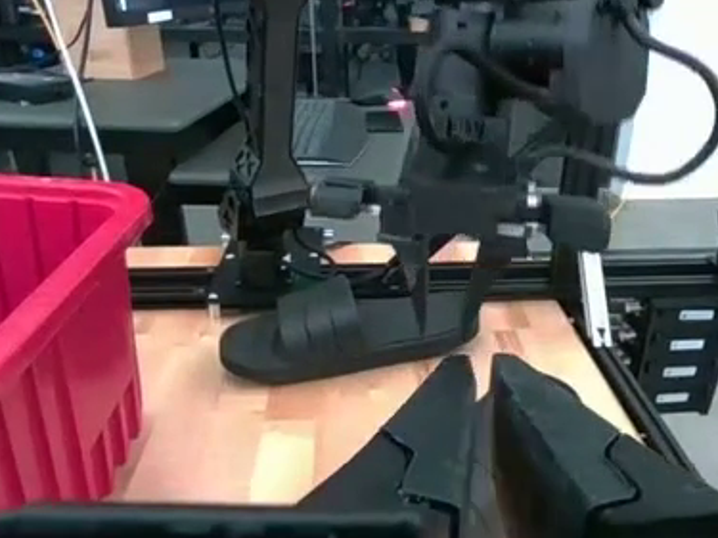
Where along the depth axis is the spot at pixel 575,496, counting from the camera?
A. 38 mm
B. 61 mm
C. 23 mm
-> B. 61 mm
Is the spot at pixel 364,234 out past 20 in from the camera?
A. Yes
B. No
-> A. Yes
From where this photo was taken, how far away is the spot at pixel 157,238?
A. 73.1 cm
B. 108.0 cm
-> B. 108.0 cm
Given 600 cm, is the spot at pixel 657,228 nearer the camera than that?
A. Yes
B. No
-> A. Yes
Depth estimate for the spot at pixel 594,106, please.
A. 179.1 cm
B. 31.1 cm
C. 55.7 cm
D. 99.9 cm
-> B. 31.1 cm
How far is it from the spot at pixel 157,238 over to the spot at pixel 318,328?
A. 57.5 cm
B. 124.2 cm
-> A. 57.5 cm
